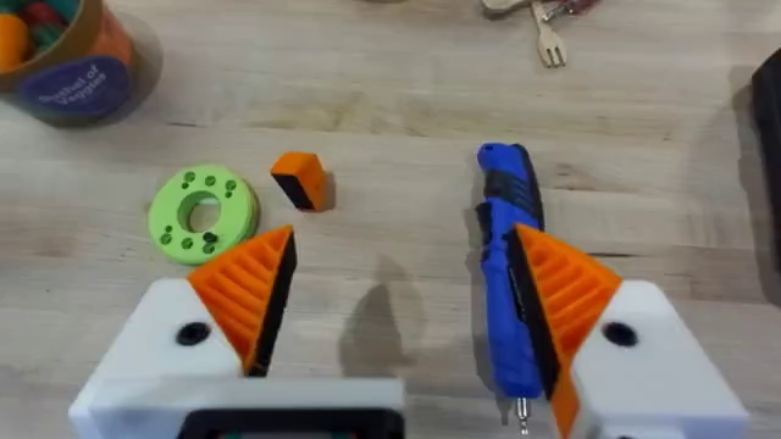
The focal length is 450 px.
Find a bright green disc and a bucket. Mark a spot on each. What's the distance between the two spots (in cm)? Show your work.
Bright green disc: pixel (204, 182), depth ≈ 38.9 cm
Bucket: pixel (71, 85), depth ≈ 37.6 cm
Difference across the image ≈ 13.4 cm
Depth difference = 38.9 - 37.6 = 1.3 cm
Straight-line distance = √(difference across the image² + depth difference²) = √(13.4² + 1.3²) = 13.5 cm
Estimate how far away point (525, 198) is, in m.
0.360
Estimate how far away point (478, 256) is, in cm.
38.4
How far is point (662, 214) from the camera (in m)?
0.392
